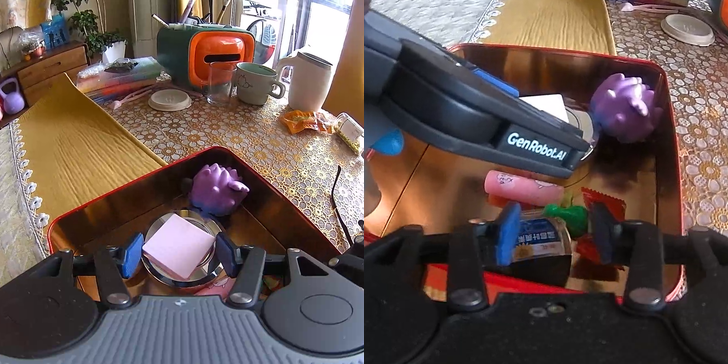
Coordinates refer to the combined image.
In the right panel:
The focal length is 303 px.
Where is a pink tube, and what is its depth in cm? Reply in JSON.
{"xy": [523, 187], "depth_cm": 19.3}
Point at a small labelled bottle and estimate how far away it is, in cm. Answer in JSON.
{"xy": [541, 242], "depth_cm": 16.6}
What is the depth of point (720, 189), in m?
0.221
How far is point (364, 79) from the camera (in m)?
0.068
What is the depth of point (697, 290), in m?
0.054
